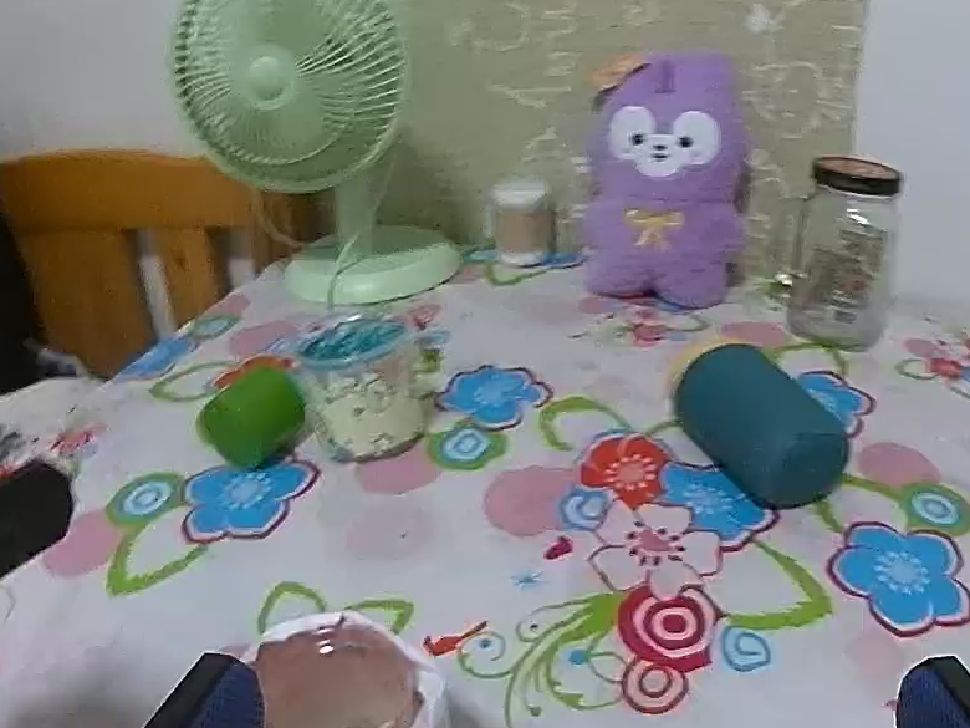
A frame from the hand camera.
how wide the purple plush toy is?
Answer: around 12.4 centimeters
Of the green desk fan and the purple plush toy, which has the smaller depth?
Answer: the green desk fan
